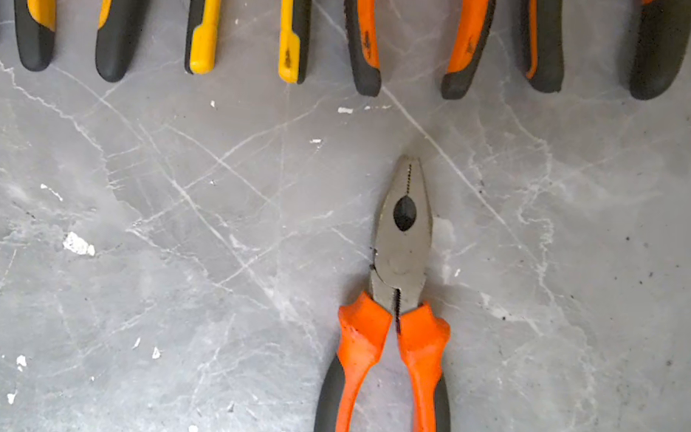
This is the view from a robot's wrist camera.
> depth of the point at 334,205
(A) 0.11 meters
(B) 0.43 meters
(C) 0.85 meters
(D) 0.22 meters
D
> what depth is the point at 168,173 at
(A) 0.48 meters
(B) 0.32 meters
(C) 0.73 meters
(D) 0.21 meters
D
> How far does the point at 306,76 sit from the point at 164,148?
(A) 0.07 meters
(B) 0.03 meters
A
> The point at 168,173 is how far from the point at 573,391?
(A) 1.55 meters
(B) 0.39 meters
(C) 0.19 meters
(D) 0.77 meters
C
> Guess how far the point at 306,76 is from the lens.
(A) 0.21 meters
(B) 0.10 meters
A
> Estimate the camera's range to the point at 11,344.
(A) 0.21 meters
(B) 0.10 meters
A
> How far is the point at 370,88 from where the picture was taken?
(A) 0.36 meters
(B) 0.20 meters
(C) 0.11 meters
B
